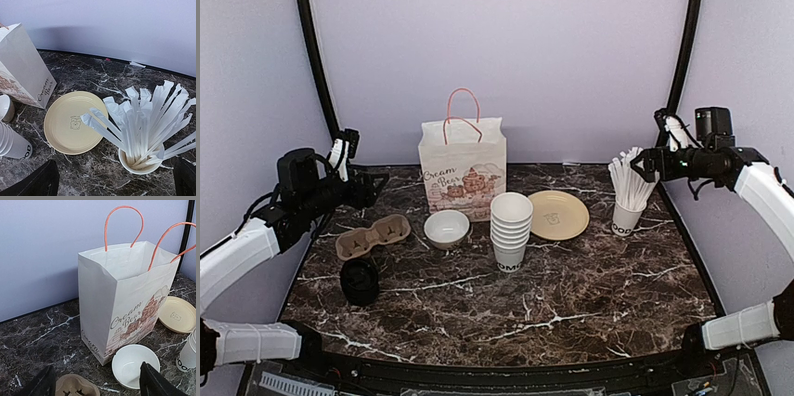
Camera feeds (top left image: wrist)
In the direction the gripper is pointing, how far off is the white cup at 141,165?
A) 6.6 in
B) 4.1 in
B)
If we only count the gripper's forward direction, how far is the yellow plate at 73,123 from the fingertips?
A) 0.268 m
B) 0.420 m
A)
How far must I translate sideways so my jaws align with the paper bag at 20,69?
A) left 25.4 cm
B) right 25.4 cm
A)
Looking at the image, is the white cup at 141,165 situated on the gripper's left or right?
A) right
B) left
A)
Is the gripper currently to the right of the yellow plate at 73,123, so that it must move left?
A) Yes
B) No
A)
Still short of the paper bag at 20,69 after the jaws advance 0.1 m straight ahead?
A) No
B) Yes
B)
